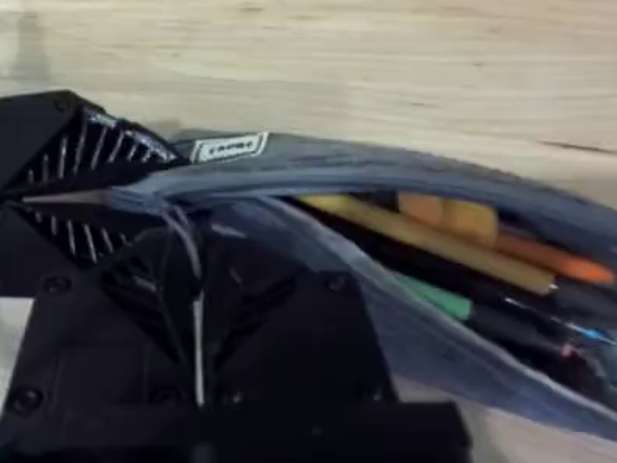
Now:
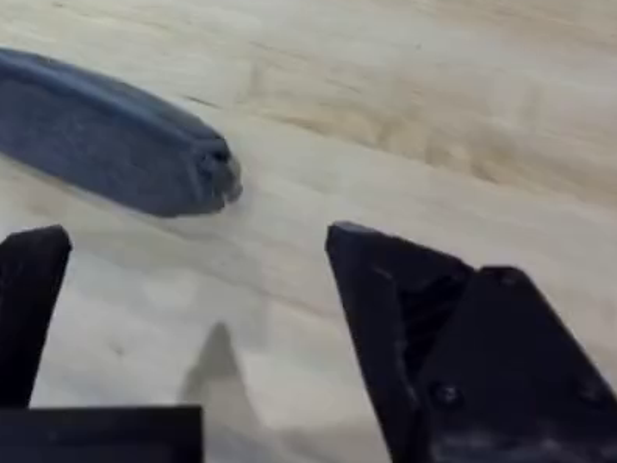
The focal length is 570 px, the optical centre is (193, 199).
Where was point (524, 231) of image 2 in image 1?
out of view
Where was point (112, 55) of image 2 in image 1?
[377, 86]
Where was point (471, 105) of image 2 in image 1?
out of view
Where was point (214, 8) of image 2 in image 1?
out of view
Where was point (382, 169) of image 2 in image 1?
out of view
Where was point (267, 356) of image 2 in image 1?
out of view
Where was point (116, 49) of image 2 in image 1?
[379, 73]
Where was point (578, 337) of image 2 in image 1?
out of view
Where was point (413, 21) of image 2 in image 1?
out of view
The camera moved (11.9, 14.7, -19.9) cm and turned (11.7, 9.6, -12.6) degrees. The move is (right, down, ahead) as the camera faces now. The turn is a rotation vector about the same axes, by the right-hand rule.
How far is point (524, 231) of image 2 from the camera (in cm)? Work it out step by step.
In image 1: out of view, so can't triangulate
Depth by eye ~ 39.6 cm
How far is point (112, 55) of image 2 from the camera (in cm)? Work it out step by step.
In image 1: (377, 86)
Lens distortion: small
With the camera's turn undone = (377, 86) rotated by (-11.7, -9.6, 12.6) degrees = (281, 236)
Parallax in y = 236 - 55 = 181 px
Pixels from centre = 236 - 199 = 37 px
Depth = (focal length * move down - pixels from centre * move ahead) / parallax = (570 * 14.7 - 37 * (-19.9)) / 181 = (8379 - (-736.3)) / 181 = 9115.3 / 181 = 50.4 cm
